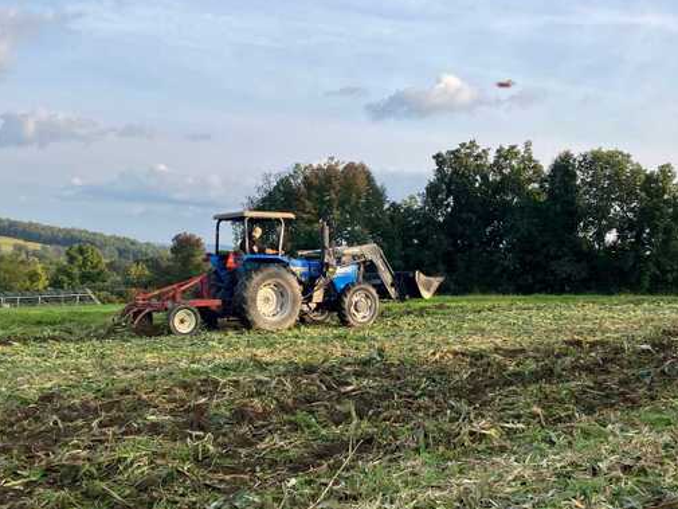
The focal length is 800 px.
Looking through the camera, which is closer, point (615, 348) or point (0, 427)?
point (0, 427)

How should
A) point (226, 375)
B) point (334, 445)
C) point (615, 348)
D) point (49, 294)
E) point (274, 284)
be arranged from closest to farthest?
point (334, 445)
point (226, 375)
point (615, 348)
point (274, 284)
point (49, 294)

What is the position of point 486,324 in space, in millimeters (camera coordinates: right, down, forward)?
(3220, 1531, 17453)

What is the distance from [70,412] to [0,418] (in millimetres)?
689

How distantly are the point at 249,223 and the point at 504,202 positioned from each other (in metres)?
30.7

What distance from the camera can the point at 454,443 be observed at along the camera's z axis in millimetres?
7593

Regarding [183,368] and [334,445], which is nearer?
[334,445]

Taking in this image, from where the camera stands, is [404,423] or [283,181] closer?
[404,423]

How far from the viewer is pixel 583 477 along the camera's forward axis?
636 cm

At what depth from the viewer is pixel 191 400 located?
898 centimetres

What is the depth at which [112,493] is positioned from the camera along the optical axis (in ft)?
19.7

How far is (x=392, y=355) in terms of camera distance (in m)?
12.2

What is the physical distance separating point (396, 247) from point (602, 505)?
39304 mm

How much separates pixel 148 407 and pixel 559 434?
435 cm

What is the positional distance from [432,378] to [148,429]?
415cm

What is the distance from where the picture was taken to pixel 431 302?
2536 cm

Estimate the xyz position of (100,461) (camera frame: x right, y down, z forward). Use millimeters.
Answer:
(-2019, 1749, 6674)

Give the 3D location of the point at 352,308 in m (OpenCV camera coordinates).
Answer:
(0.29, 1.16, 17.08)

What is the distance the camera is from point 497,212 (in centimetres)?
4513

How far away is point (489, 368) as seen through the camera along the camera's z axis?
37.2ft

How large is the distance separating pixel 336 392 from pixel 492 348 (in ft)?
14.5

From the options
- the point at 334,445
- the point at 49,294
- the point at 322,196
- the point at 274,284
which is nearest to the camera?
the point at 334,445

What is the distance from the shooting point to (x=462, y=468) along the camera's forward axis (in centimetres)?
681
